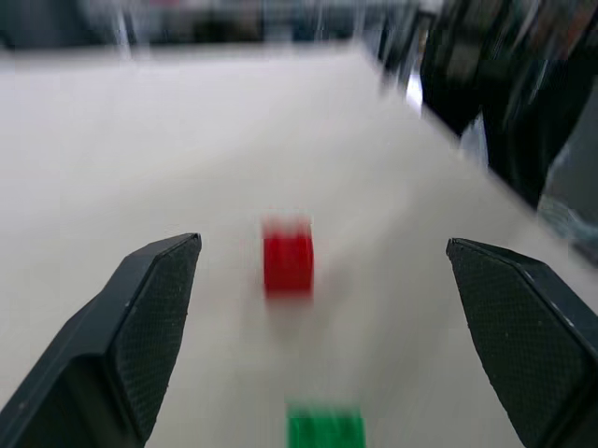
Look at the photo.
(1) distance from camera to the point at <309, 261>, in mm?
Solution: 219 mm
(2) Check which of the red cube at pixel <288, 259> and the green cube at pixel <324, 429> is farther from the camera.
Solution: The red cube
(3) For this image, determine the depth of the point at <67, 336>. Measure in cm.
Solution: 5.9 cm
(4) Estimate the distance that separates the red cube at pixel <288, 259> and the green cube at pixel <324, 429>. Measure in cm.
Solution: 10.0 cm
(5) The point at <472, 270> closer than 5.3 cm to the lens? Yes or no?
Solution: No
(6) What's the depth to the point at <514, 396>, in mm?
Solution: 72 mm
